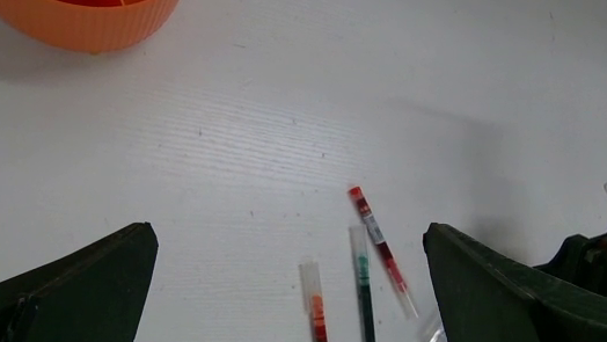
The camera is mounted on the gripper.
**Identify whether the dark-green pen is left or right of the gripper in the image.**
Right.

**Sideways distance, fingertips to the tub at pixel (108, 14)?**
Left: 11.3 centimeters.

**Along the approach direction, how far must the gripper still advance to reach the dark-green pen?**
Roughly 8.7 centimeters.

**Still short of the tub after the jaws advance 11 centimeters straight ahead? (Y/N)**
Y.

